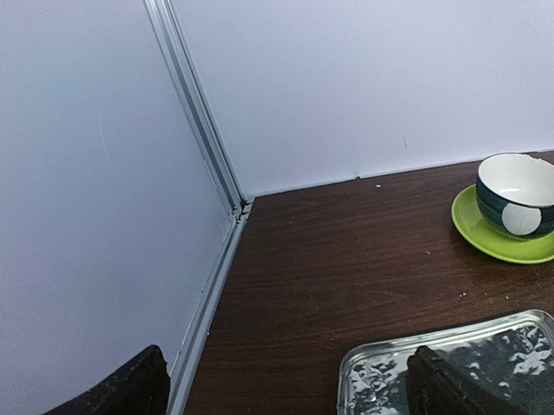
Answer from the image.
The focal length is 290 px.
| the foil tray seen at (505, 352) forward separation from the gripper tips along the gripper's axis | 4.7 cm |
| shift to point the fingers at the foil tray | Right 17.3 cm / down 8.0 cm |
